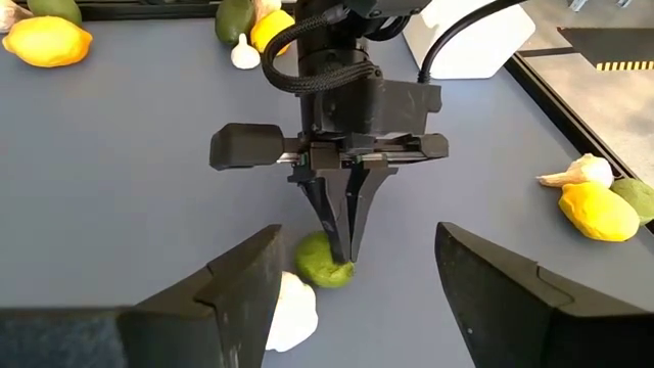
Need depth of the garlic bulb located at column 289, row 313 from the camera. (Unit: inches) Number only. 9.5
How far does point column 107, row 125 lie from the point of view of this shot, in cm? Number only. 36.0
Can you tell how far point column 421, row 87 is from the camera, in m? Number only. 0.205
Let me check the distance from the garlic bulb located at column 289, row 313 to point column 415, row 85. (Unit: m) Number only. 0.177
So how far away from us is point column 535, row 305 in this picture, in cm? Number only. 6.2
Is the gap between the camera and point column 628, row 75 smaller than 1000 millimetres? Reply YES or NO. NO.
